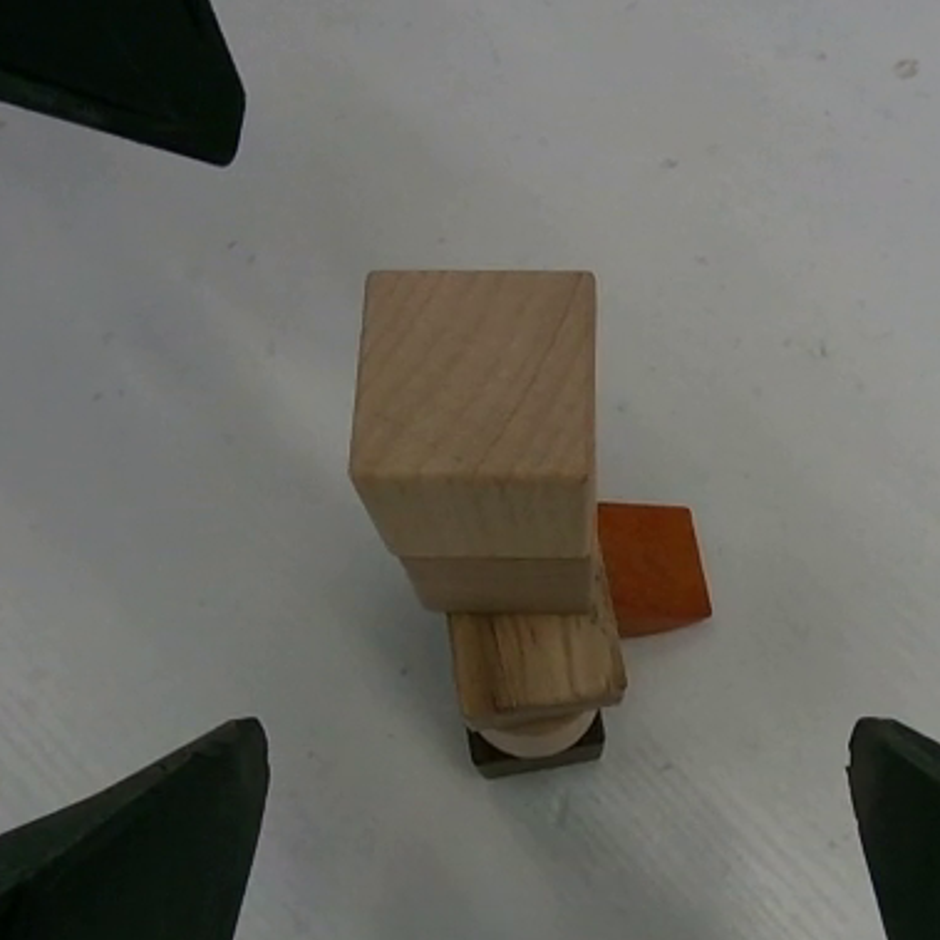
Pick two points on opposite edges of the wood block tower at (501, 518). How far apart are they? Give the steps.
Actual span ≈ 3.0 cm
Edges: (377, 528), (594, 511)
Apparent span = √((594 − 377)² + (528 − 511)²) = 218 px
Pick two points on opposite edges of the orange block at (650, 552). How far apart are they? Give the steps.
Actual span ≈ 3.2 cm
Edges: (640, 504), (668, 630)
Apparent span = √((668 − 640)² + (630 − 504)²) = 129 px
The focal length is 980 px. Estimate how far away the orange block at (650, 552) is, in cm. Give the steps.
Depth = focal length × actual span / apparent span = 980 × 3.2 / 129 = 24.3 cm
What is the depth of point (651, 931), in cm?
22.8
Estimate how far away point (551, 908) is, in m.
0.229
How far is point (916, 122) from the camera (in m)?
0.294
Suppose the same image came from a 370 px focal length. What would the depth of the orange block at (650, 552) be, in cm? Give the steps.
Depth = focal length × actual span / apparent span = 370 × 3.2 / 129 = 9.2 cm
